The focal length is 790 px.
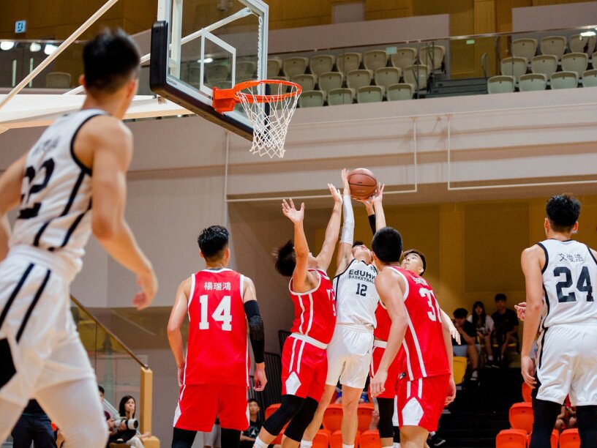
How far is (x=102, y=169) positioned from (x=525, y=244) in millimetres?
15714

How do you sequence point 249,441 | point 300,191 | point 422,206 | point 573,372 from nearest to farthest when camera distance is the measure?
1. point 573,372
2. point 249,441
3. point 300,191
4. point 422,206

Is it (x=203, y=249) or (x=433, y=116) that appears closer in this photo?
(x=203, y=249)

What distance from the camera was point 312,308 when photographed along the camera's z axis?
7.01m

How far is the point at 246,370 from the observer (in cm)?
574

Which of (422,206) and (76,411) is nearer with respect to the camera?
(76,411)

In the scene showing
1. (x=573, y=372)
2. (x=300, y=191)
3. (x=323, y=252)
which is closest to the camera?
(x=573, y=372)

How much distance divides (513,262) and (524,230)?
2.45 feet

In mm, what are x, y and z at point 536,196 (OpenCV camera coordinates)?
(4319, -498, 14282)

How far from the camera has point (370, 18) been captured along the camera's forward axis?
19489 mm

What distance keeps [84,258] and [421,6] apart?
33.0 feet

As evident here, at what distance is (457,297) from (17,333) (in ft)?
51.4

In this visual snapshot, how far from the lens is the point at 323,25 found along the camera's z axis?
63.7 ft

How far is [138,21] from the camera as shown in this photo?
64.7 feet

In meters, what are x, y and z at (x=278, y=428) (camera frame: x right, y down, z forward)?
(-0.16, 1.66, 6.42)

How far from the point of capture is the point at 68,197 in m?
3.00

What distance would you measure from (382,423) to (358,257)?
1.62 m

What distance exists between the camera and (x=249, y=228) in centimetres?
1539

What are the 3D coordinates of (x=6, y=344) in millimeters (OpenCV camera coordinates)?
(-1060, 437, 2889)

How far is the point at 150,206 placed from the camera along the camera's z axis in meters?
15.0

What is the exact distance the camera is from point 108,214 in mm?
2920

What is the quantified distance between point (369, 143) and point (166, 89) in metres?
6.36

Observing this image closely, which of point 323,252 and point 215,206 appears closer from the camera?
point 323,252
